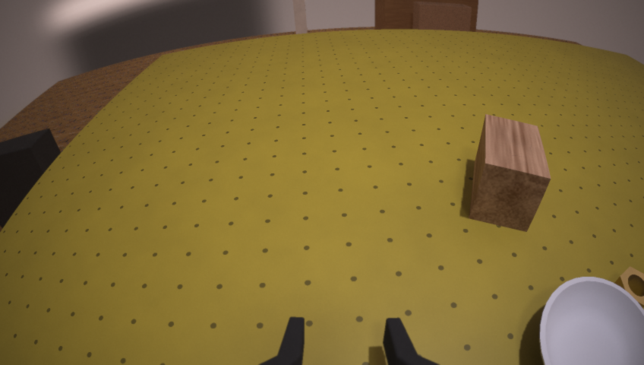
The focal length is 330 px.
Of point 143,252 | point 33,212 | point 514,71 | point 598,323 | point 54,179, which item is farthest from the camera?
point 514,71

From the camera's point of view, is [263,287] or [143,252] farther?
[143,252]

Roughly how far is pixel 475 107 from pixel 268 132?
0.722ft

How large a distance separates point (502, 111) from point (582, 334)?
0.258m

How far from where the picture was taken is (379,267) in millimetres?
177

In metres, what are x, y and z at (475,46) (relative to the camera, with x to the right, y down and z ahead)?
(0.282, -0.251, 0.523)

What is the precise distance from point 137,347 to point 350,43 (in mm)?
532

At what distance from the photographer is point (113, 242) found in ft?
0.656

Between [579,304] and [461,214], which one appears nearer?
[579,304]

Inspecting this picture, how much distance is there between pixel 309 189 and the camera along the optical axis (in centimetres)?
23.3

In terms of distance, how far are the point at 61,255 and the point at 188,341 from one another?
140 millimetres

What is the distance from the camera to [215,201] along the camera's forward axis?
22.9 centimetres

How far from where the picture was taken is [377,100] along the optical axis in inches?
13.47

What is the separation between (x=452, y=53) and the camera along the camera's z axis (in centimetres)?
47.9

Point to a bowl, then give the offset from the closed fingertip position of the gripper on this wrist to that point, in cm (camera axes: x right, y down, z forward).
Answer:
[591, 325], offset (13.6, 1.6, -0.2)

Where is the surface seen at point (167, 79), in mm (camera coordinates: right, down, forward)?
(-248, -165, 468)

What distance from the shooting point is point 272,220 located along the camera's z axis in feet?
0.694

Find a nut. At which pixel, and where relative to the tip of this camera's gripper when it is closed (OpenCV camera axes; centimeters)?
[634, 284], offset (18.5, 0.2, 0.6)

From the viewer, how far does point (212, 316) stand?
157mm

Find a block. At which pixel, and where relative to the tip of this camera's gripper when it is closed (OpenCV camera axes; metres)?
[509,174], offset (0.099, -0.066, 0.044)
